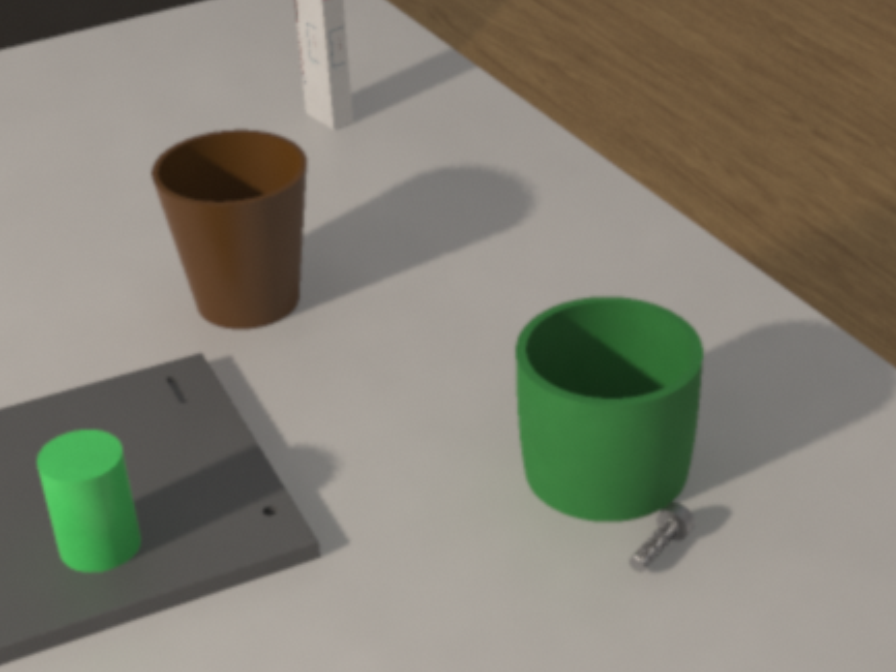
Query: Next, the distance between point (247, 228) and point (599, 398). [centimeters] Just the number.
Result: 18.6
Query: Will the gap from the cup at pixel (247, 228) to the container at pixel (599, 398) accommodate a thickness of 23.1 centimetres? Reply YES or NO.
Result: NO.
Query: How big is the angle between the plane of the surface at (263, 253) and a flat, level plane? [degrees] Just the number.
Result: 82
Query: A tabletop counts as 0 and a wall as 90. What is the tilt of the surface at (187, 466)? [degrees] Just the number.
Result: 0
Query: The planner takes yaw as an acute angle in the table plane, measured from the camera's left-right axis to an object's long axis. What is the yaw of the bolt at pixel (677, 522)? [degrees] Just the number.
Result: 54
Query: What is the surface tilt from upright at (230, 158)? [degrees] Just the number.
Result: 9
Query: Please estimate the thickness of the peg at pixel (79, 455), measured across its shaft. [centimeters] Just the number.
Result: 3.3
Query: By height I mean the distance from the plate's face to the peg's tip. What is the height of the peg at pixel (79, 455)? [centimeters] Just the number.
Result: 4.8
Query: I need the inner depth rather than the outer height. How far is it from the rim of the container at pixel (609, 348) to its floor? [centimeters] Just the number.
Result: 6.2
